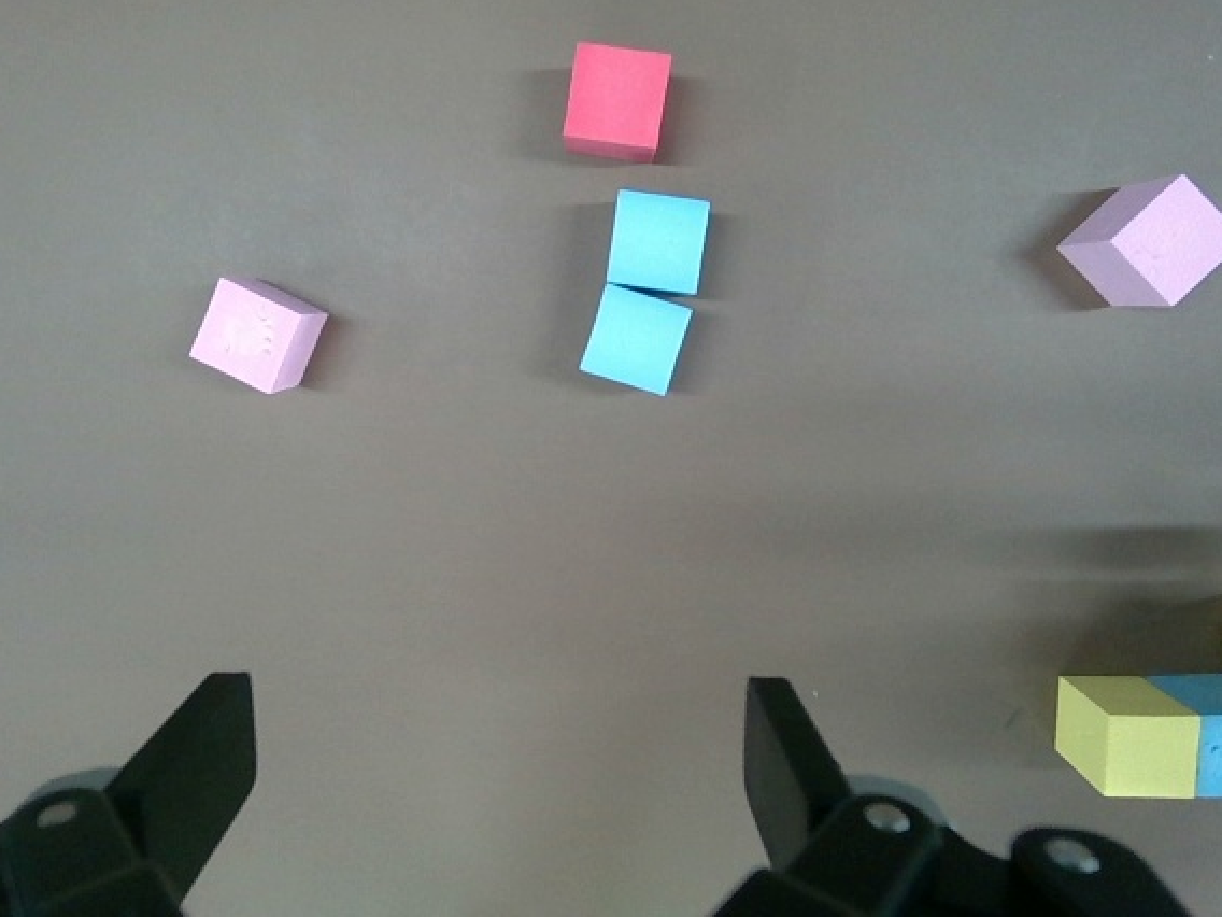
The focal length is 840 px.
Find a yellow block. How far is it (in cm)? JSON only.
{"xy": [1126, 732], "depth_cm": 56.9}
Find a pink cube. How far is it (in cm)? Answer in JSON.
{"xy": [618, 87], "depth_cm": 53.4}
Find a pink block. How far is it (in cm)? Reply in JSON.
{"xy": [259, 334], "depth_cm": 56.8}
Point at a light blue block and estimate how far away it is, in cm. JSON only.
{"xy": [637, 330], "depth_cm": 55.3}
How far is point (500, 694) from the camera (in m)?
0.655
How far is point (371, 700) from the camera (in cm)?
66.2
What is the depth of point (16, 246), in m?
0.630
